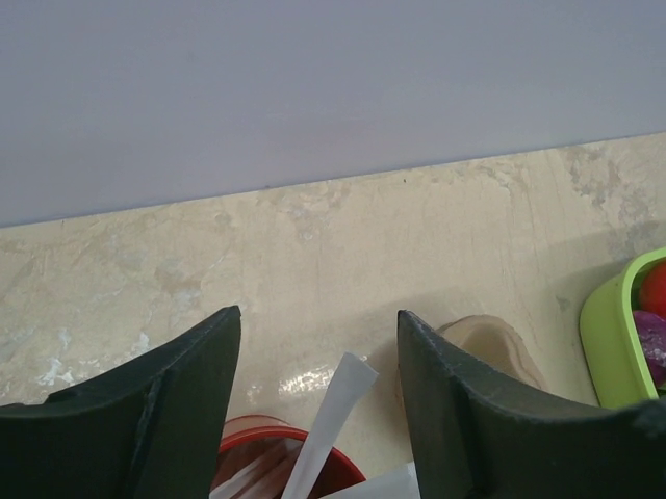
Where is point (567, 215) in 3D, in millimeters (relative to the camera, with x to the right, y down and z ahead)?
(264, -43, 466)

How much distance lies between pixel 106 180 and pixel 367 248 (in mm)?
226

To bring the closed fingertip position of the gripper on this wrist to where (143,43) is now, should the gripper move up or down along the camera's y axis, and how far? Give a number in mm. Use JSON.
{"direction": "up", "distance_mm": 134}

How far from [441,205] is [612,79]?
19.8cm

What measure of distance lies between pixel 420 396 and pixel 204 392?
2.30 inches

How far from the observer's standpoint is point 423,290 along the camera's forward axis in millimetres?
389

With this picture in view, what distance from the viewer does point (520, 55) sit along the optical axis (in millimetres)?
311

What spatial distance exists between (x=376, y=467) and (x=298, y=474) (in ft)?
0.53

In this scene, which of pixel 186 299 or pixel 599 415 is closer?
pixel 599 415

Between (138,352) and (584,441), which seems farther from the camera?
(138,352)

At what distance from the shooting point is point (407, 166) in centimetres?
42.9

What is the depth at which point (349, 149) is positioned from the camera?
364 mm

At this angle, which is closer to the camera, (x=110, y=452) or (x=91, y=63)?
(x=110, y=452)

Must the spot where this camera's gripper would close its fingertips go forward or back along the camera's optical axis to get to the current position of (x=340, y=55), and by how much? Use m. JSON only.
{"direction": "forward", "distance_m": 0.110}

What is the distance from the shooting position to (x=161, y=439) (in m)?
0.08

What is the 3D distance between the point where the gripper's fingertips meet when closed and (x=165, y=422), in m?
0.07

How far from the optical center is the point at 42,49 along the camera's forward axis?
0.647ft

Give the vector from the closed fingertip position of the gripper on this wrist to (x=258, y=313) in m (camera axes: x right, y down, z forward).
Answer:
(-0.061, 0.027, 0.196)

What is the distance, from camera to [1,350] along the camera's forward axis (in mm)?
290

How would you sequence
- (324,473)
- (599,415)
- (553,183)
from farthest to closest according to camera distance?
1. (553,183)
2. (324,473)
3. (599,415)

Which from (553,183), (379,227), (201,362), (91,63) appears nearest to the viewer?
(201,362)

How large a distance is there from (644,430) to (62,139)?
0.31 m

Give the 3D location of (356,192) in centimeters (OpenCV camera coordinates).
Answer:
(1.7, -6.0, 40.6)

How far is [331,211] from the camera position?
393 mm

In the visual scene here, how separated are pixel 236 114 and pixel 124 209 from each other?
5.68 inches

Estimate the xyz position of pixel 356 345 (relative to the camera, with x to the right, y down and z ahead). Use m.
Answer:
(0.015, 0.082, 0.356)

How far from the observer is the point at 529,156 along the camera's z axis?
18.97 inches
